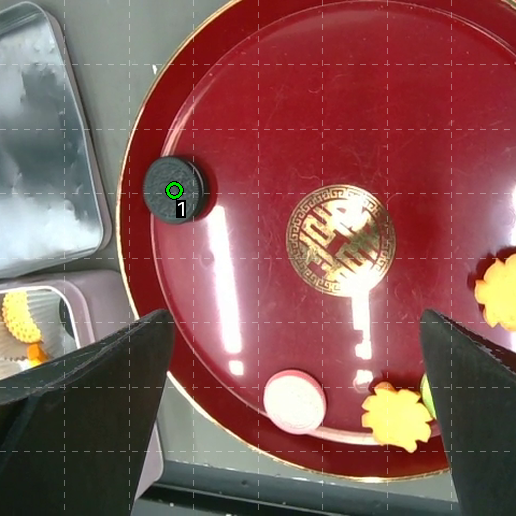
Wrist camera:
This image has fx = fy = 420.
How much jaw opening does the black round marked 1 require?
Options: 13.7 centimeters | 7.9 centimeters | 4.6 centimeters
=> 4.6 centimeters
